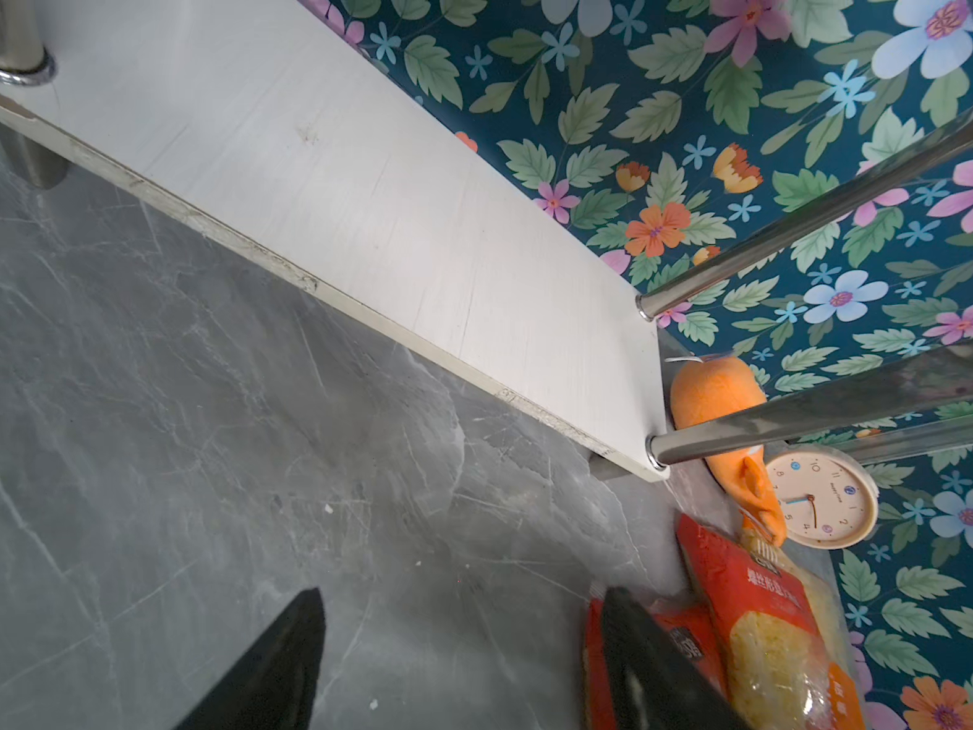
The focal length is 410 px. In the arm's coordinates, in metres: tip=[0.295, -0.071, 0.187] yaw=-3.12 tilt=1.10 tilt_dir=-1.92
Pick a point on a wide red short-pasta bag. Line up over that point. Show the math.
Wide red short-pasta bag: pixel (773, 647)
Where the gripper would land: (268, 621)
Offset right in the picture ≈ 0.424 m
Offset up in the picture ≈ -0.022 m
Picture right, in the arm's axes = (cos(yaw), sin(yaw)) = (cos(-3.12), sin(-3.12)) = (-1.000, -0.022)
Picture up, in the arm's axes = (-sin(yaw), cos(yaw)) = (0.022, -1.000)
Move = offset right * picture right + offset up * picture up = 0.424 * (-1.000, -0.022) + (-0.022) * (0.022, -1.000) = (-0.424, 0.013) m
New position = tip + move = (0.295, -0.071) + (-0.424, 0.013) = (-0.129, -0.058) m
Length of the move = sqrt((-0.424)^2 + 0.013^2) = 0.424 m
Already lined up (within 0.02 m)? 0.424 >= 0.02, so no
